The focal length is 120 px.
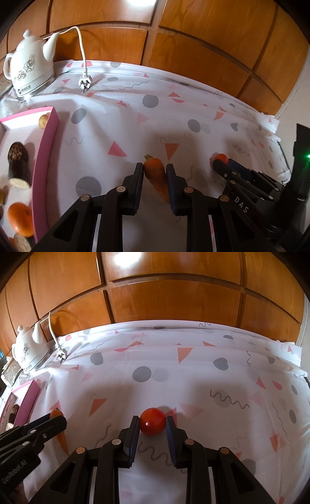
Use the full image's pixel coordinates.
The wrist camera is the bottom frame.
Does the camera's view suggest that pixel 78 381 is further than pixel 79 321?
No

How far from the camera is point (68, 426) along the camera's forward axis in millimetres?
133

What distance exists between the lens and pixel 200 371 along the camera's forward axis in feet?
0.590

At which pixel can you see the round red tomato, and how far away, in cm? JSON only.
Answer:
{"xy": [152, 424], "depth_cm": 11.0}

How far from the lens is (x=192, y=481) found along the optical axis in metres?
0.043

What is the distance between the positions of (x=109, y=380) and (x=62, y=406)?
9.6 centimetres

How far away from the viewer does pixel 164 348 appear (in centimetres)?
19.0

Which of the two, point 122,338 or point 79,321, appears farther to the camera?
point 79,321

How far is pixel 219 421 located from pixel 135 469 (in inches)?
4.39

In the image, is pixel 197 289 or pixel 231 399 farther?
pixel 197 289

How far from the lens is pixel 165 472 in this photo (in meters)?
0.096

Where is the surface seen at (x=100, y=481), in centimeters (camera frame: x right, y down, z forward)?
(-2.6, 4.7, 4.1)

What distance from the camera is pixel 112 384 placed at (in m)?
0.182

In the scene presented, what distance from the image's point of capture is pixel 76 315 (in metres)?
0.288

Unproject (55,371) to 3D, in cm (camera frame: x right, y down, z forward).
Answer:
(-22.2, -3.6, 20.5)

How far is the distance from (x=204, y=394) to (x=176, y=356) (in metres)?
0.078

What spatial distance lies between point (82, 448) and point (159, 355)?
173mm

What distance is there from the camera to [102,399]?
16.3 centimetres
